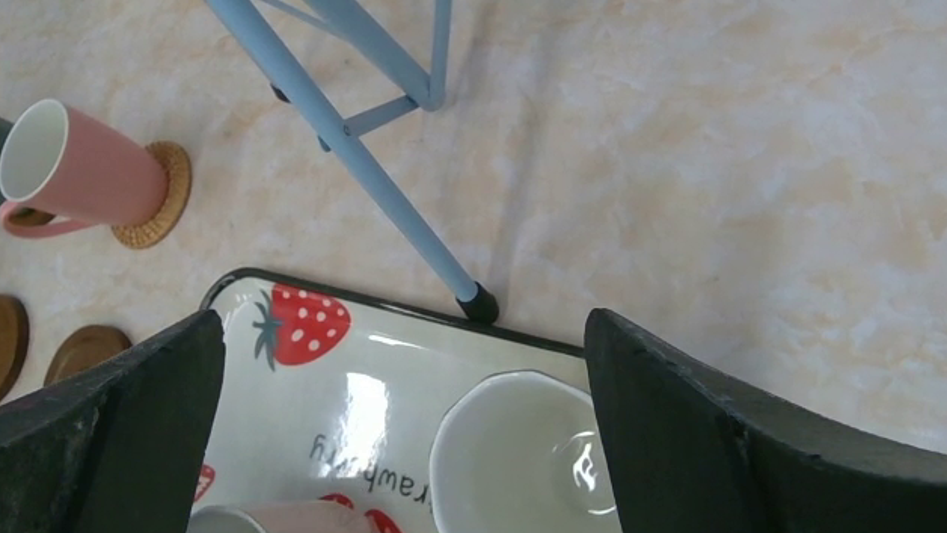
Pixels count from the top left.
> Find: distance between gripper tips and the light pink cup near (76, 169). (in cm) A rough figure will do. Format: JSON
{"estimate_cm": 42}
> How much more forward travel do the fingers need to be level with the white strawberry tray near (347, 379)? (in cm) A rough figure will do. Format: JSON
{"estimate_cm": 12}
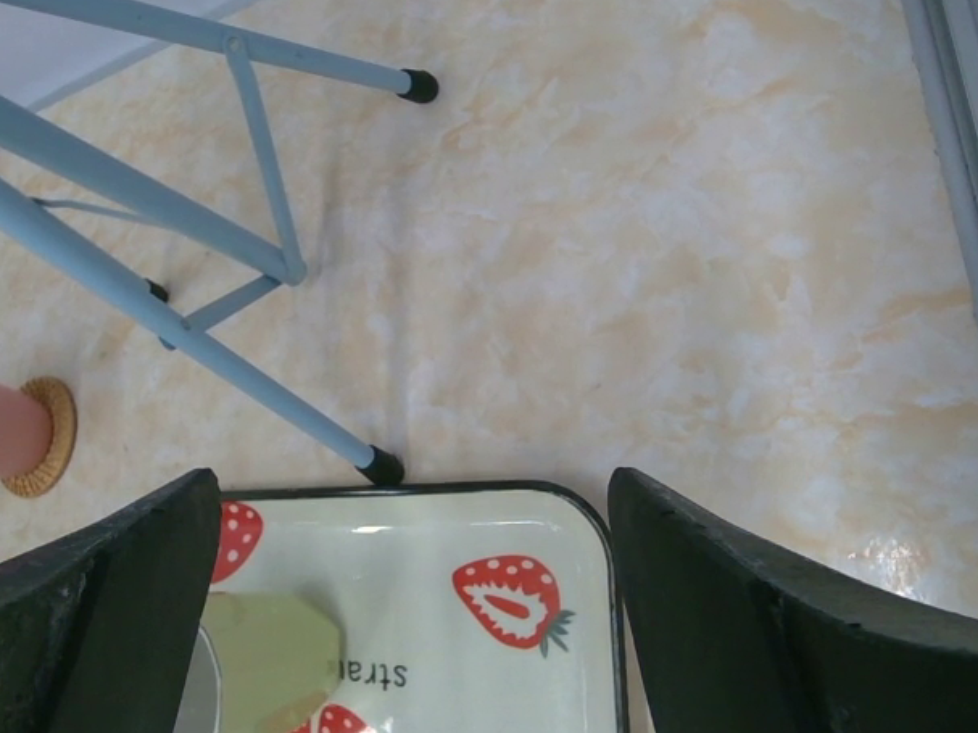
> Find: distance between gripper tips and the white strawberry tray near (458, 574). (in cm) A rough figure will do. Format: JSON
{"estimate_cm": 24}
